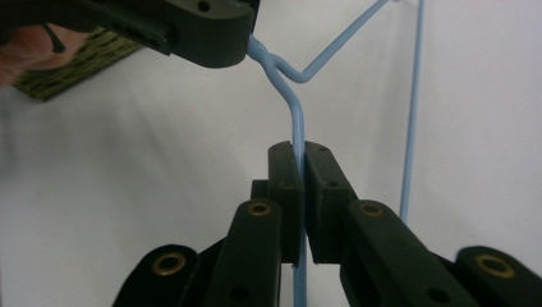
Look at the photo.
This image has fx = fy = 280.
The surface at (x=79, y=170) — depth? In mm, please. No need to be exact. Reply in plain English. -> The z-distance from the camera to the surface at (x=79, y=170) is 229 mm.
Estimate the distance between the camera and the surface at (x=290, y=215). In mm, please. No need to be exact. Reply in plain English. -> From the viewpoint of this photo, the surface at (x=290, y=215) is 76 mm away.
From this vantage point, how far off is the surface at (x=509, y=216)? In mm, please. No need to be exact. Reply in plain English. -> The surface at (x=509, y=216) is at a depth of 169 mm.
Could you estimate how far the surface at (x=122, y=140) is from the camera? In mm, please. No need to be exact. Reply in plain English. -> The z-distance from the camera to the surface at (x=122, y=140) is 234 mm.
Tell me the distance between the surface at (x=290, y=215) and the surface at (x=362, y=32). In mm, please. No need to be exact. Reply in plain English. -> Measured point to point, the surface at (x=290, y=215) and the surface at (x=362, y=32) are 219 mm apart.
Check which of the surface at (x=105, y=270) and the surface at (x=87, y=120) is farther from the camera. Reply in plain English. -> Out of the surface at (x=105, y=270) and the surface at (x=87, y=120), the one further from the camera is the surface at (x=87, y=120).
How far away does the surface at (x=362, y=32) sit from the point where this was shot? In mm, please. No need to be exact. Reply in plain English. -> Relative to the camera, the surface at (x=362, y=32) sits at a depth of 242 mm.
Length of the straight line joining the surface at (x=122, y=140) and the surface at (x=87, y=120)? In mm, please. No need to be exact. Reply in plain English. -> Measured point to point, the surface at (x=122, y=140) and the surface at (x=87, y=120) are 45 mm apart.
